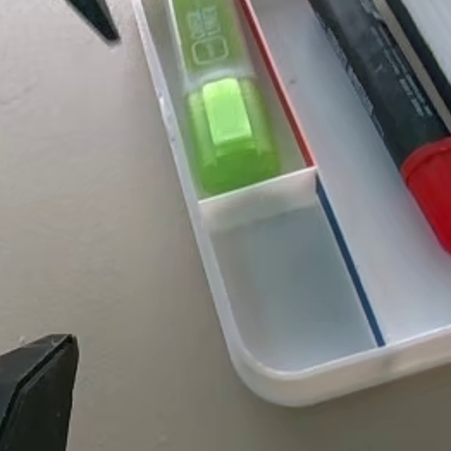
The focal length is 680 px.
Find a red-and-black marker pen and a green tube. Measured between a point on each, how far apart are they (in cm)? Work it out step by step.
Red-and-black marker pen: pixel (427, 155), depth ≈ 18.9 cm
Green tube: pixel (228, 135), depth ≈ 20.5 cm
Gap across the image ≈ 5.7 cm
Depth gap = 20.5 − 18.9 = 1.6 cm
Straight-line distance = √(gap across the image² + depth gap²) = √(5.7² + 1.6²) = 5.9 cm
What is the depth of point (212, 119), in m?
0.210
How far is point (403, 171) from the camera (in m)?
0.193
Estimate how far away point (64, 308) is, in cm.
20.8
